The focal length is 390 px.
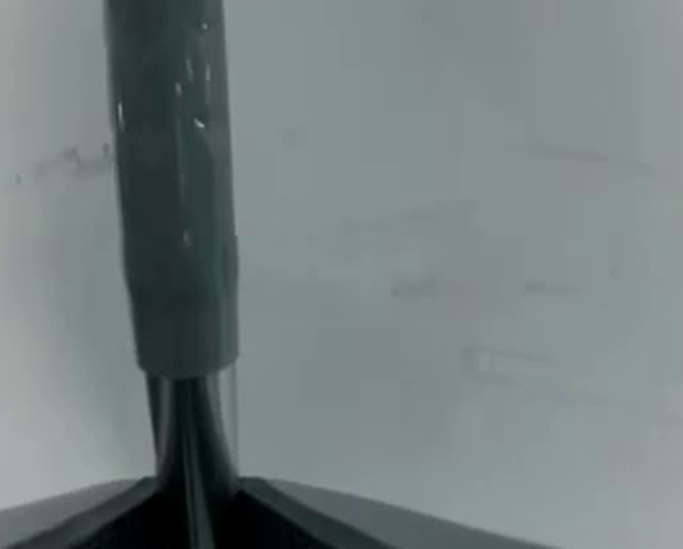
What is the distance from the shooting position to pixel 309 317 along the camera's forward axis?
0.224 m

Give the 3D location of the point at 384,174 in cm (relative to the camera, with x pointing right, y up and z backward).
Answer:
(2.3, 5.2, -21.0)

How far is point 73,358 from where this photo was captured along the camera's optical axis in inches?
9.15

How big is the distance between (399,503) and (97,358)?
0.230 metres

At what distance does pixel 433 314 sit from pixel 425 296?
11mm

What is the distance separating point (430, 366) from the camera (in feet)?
0.749

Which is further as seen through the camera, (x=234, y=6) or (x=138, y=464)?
(x=138, y=464)

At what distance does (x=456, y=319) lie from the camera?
223 mm

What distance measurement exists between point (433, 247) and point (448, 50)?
102 millimetres

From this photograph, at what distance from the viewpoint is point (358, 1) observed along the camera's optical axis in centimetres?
19.2

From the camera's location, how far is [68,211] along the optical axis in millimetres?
212

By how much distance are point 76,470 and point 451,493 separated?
28.9 centimetres

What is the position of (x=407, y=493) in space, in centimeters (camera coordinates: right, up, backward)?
(4.9, -13.9, -24.4)

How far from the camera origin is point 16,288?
222 millimetres

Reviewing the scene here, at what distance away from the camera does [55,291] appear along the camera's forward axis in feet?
0.729

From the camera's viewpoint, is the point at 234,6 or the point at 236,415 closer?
the point at 234,6
